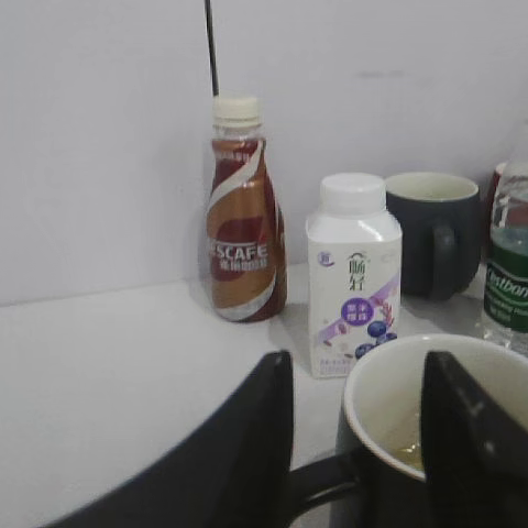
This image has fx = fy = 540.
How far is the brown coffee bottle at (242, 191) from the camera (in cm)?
37.4
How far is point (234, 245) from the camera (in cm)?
37.0
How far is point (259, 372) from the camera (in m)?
0.104
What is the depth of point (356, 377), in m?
0.200
